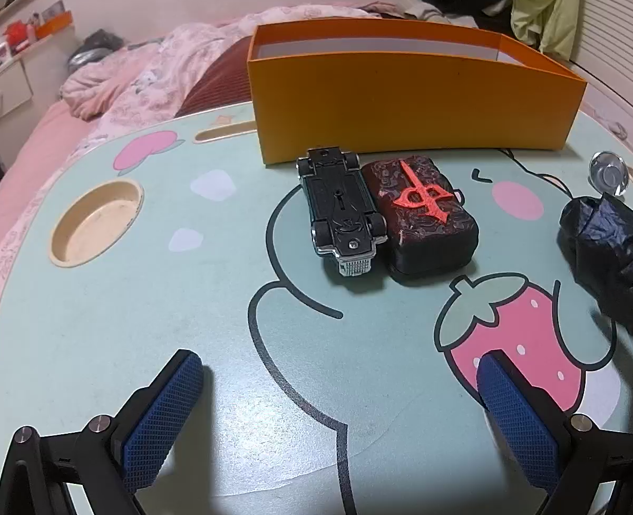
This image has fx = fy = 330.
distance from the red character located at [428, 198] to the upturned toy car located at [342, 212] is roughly 4 cm
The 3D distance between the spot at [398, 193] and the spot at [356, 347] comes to 6 cm.
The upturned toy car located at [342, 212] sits 13 cm from the camera.
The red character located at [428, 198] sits 12 cm from the camera.
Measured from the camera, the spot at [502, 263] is 14 cm away.
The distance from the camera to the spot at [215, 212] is 17 cm.
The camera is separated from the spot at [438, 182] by 13 cm.
